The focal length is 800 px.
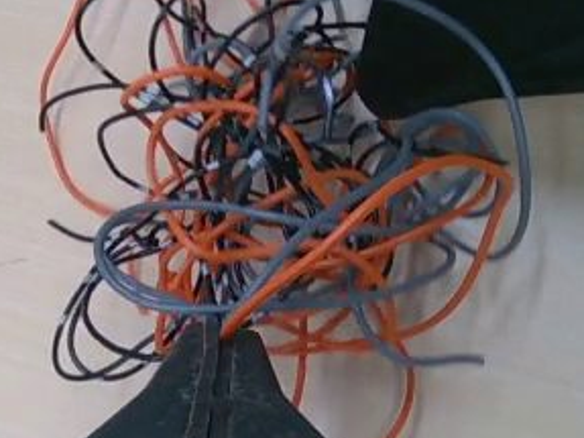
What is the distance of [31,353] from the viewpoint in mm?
232

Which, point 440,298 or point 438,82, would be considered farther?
point 440,298

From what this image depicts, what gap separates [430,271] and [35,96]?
0.438 feet

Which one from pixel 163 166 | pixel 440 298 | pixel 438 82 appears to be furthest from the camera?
pixel 163 166

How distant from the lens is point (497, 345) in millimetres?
197

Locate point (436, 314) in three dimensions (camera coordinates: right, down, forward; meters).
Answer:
(0.036, 0.024, 0.198)

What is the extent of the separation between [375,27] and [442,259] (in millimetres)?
63

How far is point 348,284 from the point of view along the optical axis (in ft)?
0.60

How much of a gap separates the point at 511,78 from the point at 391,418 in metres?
0.09

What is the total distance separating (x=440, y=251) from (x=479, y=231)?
1.1 cm

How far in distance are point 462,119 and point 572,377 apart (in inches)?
2.65

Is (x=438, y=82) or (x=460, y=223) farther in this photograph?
(x=460, y=223)

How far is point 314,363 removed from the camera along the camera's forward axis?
0.21 m

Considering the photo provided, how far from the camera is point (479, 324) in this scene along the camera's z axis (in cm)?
19.9

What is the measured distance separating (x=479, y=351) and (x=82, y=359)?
0.11 meters

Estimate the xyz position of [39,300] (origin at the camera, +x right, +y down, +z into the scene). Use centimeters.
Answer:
(-7.6, 2.4, 23.4)

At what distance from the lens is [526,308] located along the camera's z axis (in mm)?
197

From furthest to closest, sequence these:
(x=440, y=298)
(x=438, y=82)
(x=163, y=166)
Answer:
(x=163, y=166) → (x=440, y=298) → (x=438, y=82)

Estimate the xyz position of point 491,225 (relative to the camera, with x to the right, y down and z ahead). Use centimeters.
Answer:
(4.8, 0.2, 19.7)

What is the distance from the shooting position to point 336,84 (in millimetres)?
218

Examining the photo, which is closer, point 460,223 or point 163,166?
point 460,223

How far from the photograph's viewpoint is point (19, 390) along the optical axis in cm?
23.1

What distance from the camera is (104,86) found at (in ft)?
0.79
